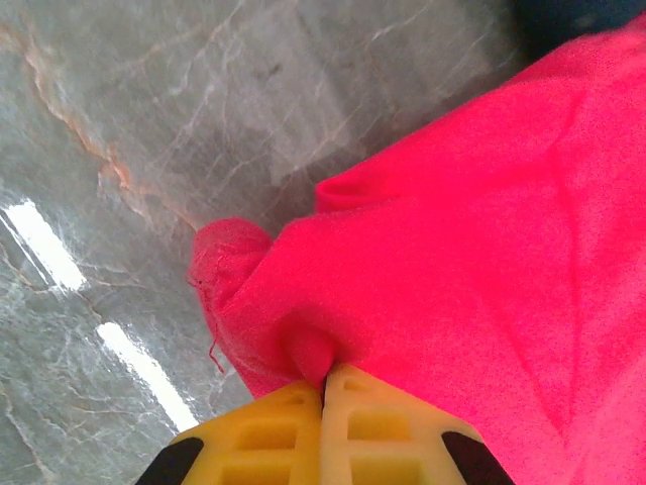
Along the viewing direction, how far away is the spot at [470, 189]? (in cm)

That's 13.5 centimetres.

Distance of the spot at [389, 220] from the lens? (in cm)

Maybe 12.3 centimetres.

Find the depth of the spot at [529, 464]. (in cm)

I'd estimate 15.6 centimetres.

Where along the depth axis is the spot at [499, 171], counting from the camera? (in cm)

I'd estimate 13.6 centimetres.

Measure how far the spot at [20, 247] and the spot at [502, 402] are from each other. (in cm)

About 16.9 centimetres.

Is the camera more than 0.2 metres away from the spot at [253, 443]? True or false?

false

